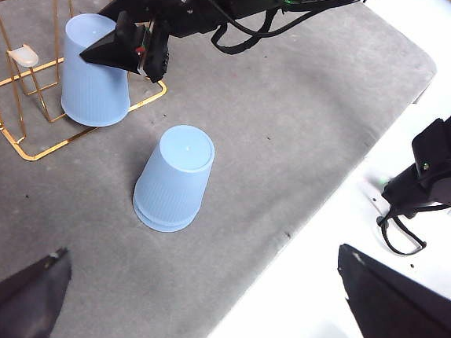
> What's the forward offset of the blue cup seen at (x=170, y=185) from the fingertips along the tool axis, in inches?
9.2 in
> Relative to my fingertips, how far to the side is the blue cup seen at (x=170, y=185), in inches?
1.4 in to the left
